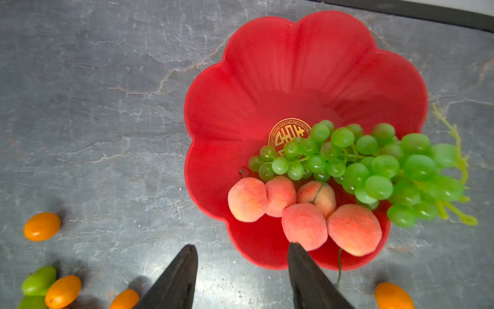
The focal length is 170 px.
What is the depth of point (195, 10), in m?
0.252
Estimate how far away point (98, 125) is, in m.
0.253
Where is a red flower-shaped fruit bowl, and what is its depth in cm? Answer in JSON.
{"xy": [311, 70], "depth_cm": 21.4}
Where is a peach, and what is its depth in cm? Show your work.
Position in the image: (354, 228)
Edges: (339, 246), (372, 213)
Apparent size = sqrt((372 - 339)^2 + (246 - 213)^2) = 47 px
Physical size ≈ 4.1 cm
Depth = focal length * physical size / apparent size = 170 * 4.1 / 47 = 14.8 cm
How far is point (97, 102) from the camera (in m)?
0.256
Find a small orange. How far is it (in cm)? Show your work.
Position in the image: (42, 226)
Edges: (38, 214), (45, 240)
Apparent size = sqrt((45 - 38)^2 + (240 - 214)^2) = 27 px
Physical size ≈ 3.3 cm
Depth = focal length * physical size / apparent size = 170 * 3.3 / 27 = 20.8 cm
